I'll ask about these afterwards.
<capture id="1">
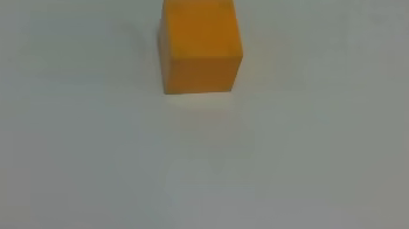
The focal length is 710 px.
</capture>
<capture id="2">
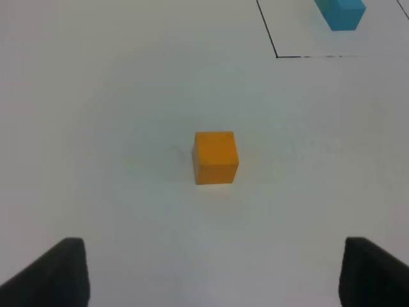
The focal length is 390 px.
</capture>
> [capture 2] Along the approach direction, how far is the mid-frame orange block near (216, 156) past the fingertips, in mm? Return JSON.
{"estimate_mm": 231}
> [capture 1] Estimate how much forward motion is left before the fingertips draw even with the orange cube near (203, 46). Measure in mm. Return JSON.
{"estimate_mm": 230}
